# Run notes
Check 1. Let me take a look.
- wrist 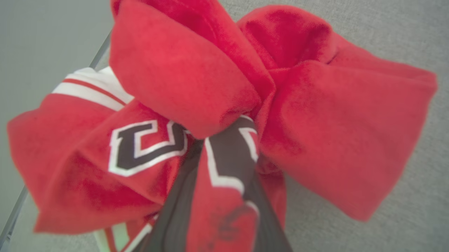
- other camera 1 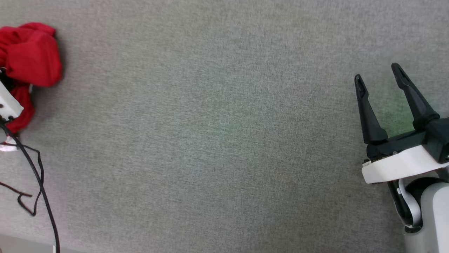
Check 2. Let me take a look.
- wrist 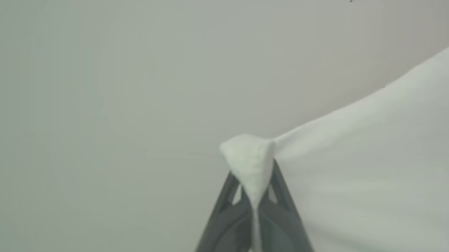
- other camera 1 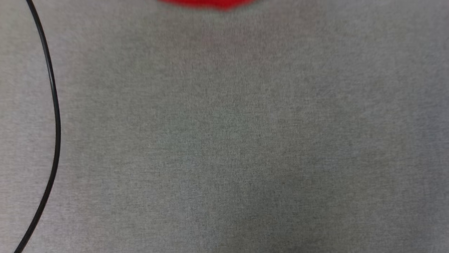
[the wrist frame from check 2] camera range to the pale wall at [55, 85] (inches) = 16.8
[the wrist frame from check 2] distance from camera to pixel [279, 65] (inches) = 16.6
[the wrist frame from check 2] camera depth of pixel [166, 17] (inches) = 16.5
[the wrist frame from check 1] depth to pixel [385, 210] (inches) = 4.0
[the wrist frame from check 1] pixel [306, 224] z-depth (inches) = 4.2
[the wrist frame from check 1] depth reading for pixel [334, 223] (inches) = 4.1
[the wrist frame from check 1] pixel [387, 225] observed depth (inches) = 3.9
